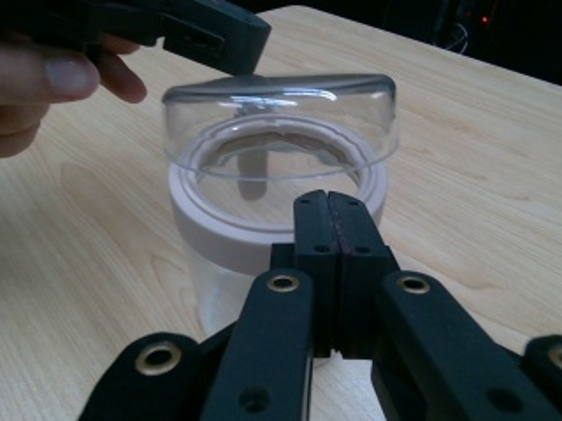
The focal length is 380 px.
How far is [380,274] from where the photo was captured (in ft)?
0.255

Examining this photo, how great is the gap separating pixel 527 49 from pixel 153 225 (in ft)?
5.037

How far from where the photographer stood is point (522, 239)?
0.789 feet

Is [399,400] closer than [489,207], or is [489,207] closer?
[399,400]

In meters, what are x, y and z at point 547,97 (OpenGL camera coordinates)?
(0.284, 0.121, -0.395)

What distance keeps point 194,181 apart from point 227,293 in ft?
0.127

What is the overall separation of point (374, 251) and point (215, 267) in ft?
0.173

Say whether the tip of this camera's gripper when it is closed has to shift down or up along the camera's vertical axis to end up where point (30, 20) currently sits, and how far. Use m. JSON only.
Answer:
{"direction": "up", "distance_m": 0.066}

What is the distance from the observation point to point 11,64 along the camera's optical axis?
5.36 inches

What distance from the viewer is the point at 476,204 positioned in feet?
0.869

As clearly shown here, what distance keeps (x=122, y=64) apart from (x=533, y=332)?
241 millimetres

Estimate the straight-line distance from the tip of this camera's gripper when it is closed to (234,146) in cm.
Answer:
3.9

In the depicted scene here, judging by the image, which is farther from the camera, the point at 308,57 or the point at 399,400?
the point at 308,57

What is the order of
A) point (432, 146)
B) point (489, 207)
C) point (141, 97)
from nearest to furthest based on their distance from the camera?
point (141, 97)
point (489, 207)
point (432, 146)

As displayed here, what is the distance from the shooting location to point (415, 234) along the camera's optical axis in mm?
243

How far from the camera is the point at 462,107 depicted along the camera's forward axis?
1.224ft

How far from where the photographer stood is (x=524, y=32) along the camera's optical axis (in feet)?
4.254

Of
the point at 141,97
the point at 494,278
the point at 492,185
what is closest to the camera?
the point at 141,97

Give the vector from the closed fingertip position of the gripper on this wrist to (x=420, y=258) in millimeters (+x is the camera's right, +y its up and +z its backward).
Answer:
(71, -23, -115)

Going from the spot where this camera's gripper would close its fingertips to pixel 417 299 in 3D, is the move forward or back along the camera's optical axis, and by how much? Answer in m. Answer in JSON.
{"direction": "back", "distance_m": 0.045}

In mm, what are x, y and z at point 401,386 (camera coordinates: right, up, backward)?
(21, -31, -67)

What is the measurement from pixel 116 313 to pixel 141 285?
0.76 inches

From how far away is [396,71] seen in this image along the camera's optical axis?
435 mm

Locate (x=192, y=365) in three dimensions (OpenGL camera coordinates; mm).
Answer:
(-13, -23, -56)

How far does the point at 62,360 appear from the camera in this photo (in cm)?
17.9

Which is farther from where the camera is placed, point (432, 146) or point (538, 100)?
point (538, 100)

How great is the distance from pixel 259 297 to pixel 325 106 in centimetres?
6.2
